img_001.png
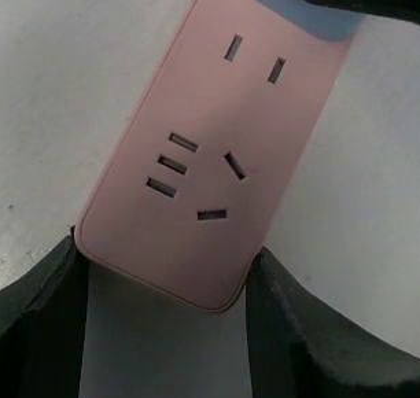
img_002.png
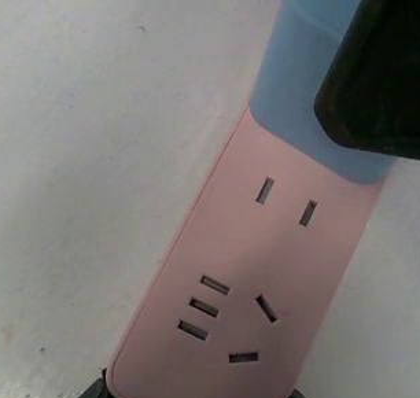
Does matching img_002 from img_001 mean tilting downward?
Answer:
no
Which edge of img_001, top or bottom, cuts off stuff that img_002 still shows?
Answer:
top
